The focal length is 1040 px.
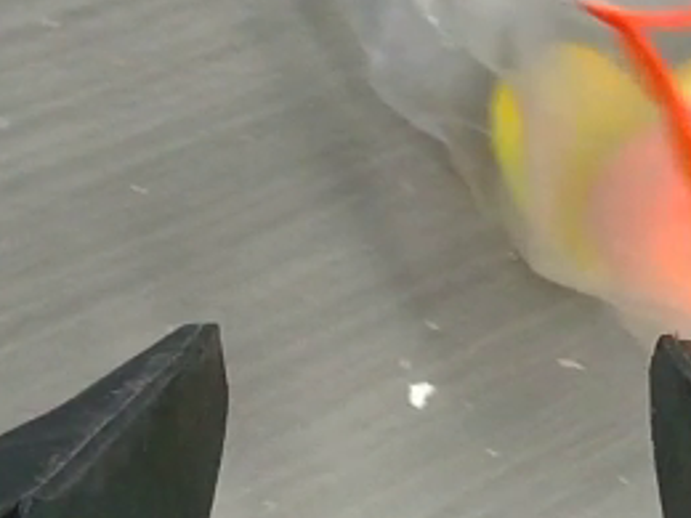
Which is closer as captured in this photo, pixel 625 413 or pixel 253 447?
pixel 253 447

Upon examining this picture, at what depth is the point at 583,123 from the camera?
353 millimetres

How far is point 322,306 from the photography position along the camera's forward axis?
40.3cm

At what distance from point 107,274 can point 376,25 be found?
5.72 inches

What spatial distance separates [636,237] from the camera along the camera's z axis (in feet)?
1.104

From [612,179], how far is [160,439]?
0.257 metres

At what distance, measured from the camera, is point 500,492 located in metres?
0.406

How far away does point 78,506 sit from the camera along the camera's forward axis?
93 mm

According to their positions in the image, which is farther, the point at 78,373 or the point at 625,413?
the point at 625,413

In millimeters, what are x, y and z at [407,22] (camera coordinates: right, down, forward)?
(26, -97, 427)

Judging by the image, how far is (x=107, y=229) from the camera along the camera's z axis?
0.391m

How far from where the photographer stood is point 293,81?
414 mm

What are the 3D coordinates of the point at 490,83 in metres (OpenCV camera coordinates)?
(0.061, -0.073, 0.431)

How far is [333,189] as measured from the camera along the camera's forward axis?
41.0cm

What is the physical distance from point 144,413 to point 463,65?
1.115ft

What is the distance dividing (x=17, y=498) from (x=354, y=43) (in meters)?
0.351

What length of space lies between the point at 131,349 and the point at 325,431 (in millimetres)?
77

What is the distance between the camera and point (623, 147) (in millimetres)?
341

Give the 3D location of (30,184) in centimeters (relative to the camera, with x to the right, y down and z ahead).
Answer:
(-11.2, -2.7, 38.7)

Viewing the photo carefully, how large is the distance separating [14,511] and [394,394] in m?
0.323
